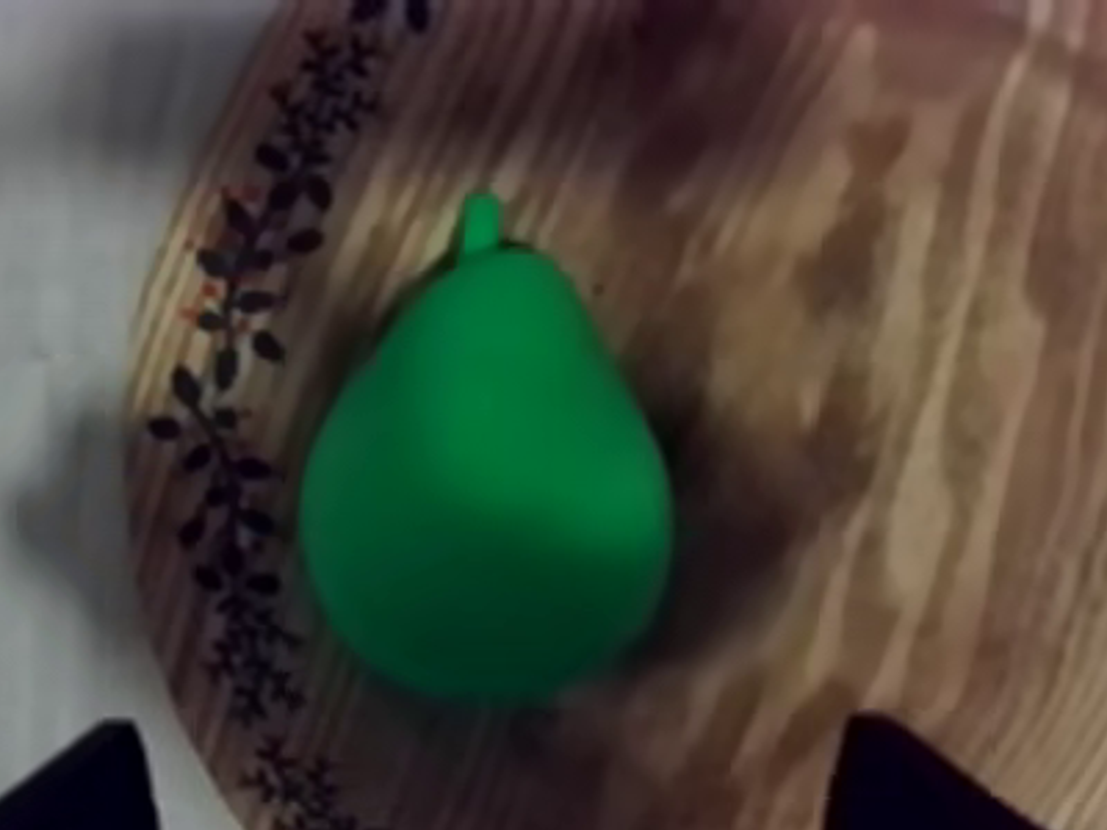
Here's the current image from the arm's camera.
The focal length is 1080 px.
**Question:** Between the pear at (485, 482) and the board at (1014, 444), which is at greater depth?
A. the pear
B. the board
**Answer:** B

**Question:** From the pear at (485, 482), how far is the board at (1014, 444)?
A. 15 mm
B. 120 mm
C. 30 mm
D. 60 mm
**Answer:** B

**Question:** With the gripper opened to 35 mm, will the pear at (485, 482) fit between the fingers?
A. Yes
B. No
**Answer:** B

